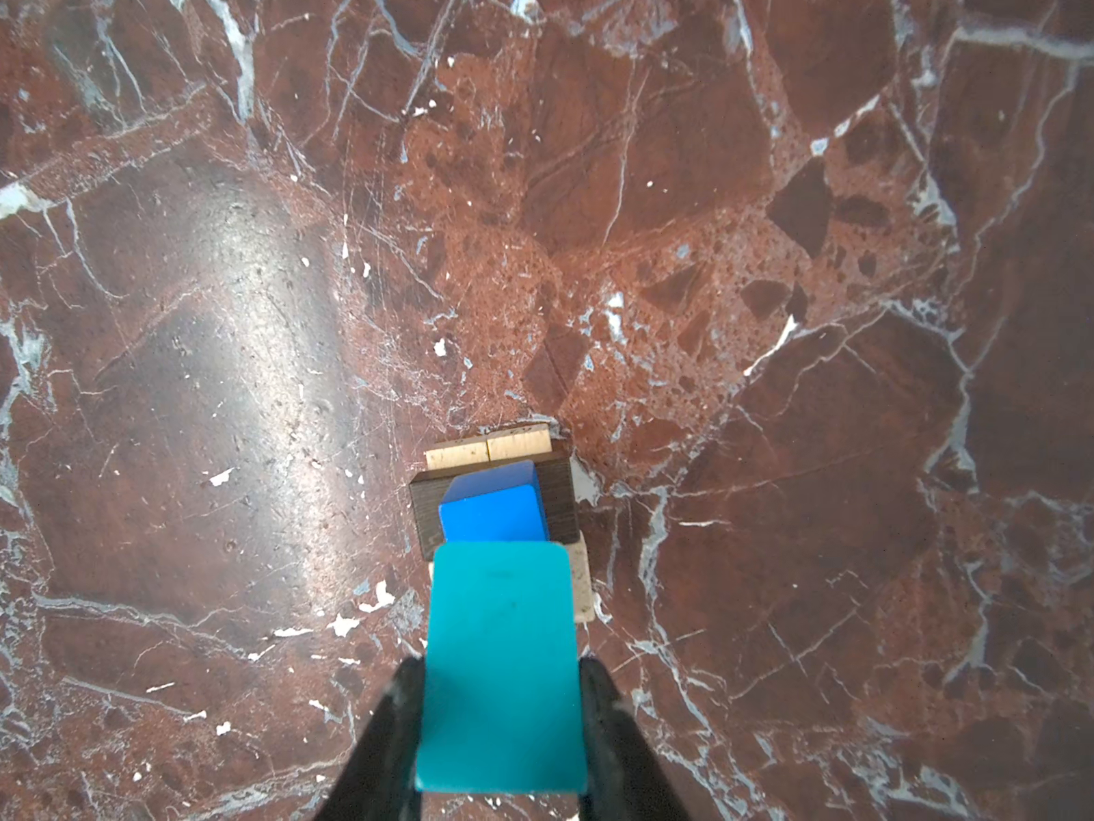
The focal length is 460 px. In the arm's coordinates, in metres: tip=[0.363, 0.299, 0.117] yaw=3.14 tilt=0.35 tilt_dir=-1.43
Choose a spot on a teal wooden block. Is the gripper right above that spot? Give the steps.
Teal wooden block: at (500, 720)
Where the gripper would land: (489, 678)
Error right in the image ≈ 0.003 m
Error up in the image ≈ 0.001 m
Image right, in the arm's axes = (cos(yaw), sin(yaw)) = (cos(3.14), sin(3.14)) = (-1.000, 0.002)
Image up, in the arm's axes = (-sin(yaw), cos(yaw)) = (-0.002, -1.000)
Move = error right · image right + error up · image up = 0.003 · (-1.000, 0.002) + 0.001 · (-0.002, -1.000) = (-0.003, -0.001) m
Goal = tip + move = (0.363, 0.299) + (-0.003, -0.001) = (0.360, 0.298) m
Distance to move = √((-0.003)² + (-0.001)²) = 0.003 m
Lined up (within 0.02 m)? 0.003 < 0.02, so yes
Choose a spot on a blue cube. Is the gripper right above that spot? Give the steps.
Blue cube: at (491, 508)
Where the gripper would land: (489, 678)
Error right in the image ≈ -0.002 m
Error up in the image ≈ 0.019 m
Image right, in the arm's axes = (cos(yaw), sin(yaw)) = (cos(3.14), sin(3.14)) = (-1.000, 0.002)
Image up, in the arm's axes = (-sin(yaw), cos(yaw)) = (-0.002, -1.000)
Move = error right · image right + error up · image up = -0.002 · (-1.000, 0.002) + 0.019 · (-0.002, -1.000) = (0.002, -0.019) m
Goal = tip + move = (0.363, 0.299) + (0.002, -0.019) = (0.365, 0.280) m
Distance to move = √(0.002² + (-0.019)²) = 0.019 m
Lined up (within 0.02 m)? 0.019 < 0.02, so yes
